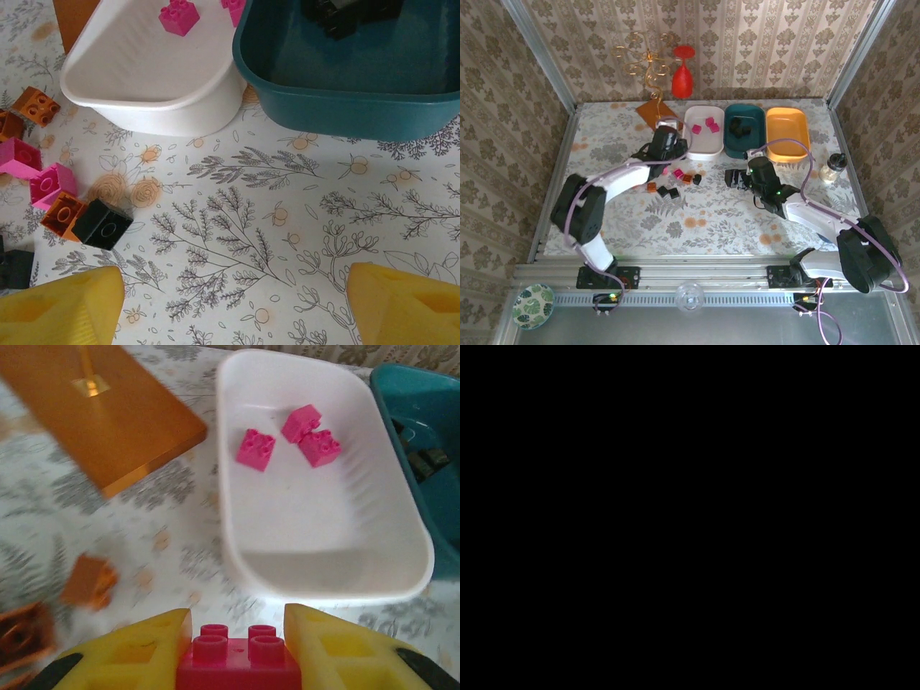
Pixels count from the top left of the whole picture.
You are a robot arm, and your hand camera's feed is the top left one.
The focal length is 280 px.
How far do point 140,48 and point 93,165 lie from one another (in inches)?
5.65

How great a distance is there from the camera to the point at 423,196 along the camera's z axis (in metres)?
0.18

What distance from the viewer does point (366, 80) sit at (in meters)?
0.23

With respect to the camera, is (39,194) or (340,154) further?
(39,194)

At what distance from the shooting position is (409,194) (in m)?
0.19

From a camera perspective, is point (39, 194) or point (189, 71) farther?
point (189, 71)

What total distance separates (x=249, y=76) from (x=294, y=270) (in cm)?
13.1

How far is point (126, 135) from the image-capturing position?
28.2cm

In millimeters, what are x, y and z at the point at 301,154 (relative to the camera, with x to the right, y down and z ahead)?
(55, -14, 222)

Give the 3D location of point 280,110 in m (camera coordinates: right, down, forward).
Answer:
(0.033, -0.043, 0.195)

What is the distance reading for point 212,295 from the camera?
0.20 metres

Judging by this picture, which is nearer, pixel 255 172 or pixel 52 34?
pixel 255 172

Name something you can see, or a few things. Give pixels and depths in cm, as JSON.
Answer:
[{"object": "teal tray", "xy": [346, 107], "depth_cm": 16.5}]

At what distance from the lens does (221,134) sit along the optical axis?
0.823 ft

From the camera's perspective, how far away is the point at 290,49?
10.32 inches

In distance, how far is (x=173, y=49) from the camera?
1.025 ft

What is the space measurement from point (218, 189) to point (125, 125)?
10.7 cm

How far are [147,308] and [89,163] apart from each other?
15.5 cm
